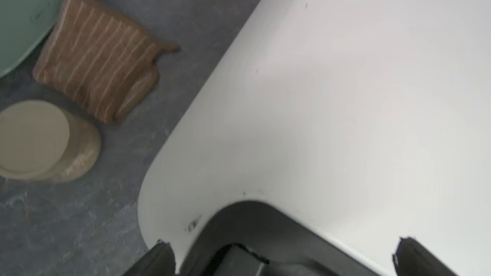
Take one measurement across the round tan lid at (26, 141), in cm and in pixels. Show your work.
Real size ≈ 7.8 cm
Edges: (26, 100), (26, 179)
Size in pixels = 179 - 100 = 79 px
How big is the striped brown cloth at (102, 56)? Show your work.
Real size ≈ 13.1 cm
Edges: (76, 103), (126, 16)
Size in pixels = √((126 - 76)² + (103 - 16)²) = 100 px
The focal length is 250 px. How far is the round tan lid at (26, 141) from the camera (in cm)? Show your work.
Depth = focal length · real size / size in pixels = 250 · 7.8 / 79 = 24.7 cm
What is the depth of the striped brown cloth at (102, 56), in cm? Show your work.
Depth = focal length · real size / size in pixels = 250 · 13.1 / 100 = 32.8 cm
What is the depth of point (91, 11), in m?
0.33
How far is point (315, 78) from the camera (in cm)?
15.7
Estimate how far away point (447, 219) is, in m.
0.15
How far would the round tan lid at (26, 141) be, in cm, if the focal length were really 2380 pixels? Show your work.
Depth = focal length · real size / size in pixels = 2380 · 7.8 / 79 = 235.0 cm
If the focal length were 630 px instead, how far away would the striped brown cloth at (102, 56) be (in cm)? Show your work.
Depth = focal length · real size / size in pixels = 630 · 13.1 / 100 = 82.5 cm
